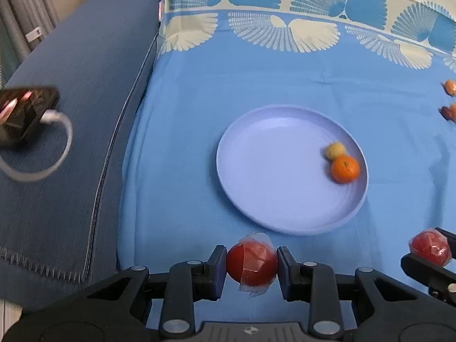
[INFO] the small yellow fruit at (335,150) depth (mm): 336
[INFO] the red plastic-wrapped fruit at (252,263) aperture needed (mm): 27
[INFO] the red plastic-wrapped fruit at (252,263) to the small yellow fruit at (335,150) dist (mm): 253
